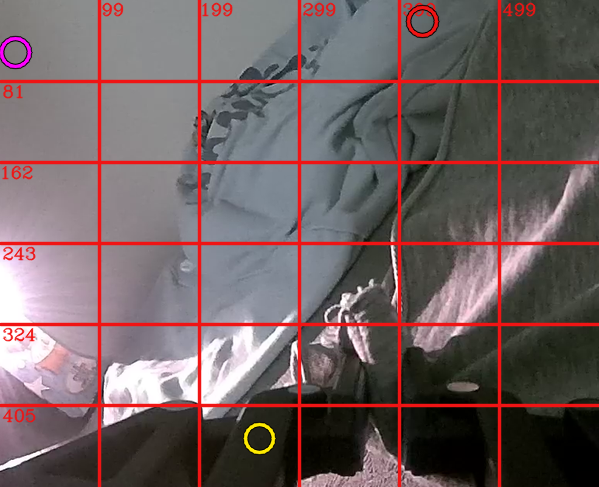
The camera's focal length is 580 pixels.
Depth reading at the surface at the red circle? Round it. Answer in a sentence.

The depth is 11 inches.

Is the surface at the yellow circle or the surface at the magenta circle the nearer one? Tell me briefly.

Closer: the surface at the yellow circle

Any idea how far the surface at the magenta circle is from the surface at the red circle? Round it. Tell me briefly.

approx 13 inches

